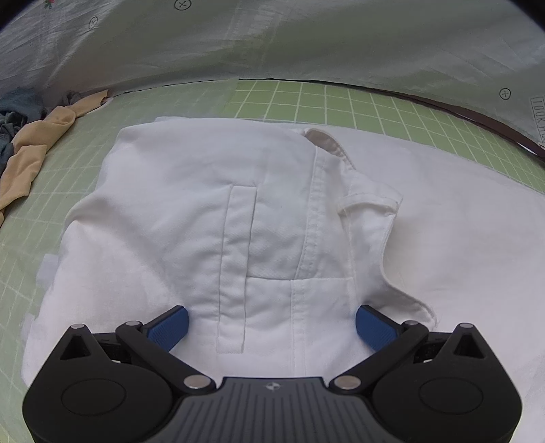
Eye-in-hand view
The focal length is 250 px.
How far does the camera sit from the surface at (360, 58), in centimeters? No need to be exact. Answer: approx. 31 centimeters
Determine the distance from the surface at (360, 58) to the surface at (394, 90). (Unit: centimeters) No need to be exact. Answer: approx. 8 centimeters
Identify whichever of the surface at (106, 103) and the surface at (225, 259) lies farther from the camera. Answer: the surface at (106, 103)
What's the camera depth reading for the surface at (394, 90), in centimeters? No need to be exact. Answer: approx. 33 centimeters
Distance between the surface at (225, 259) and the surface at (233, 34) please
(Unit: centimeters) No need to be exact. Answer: approx. 39 centimeters
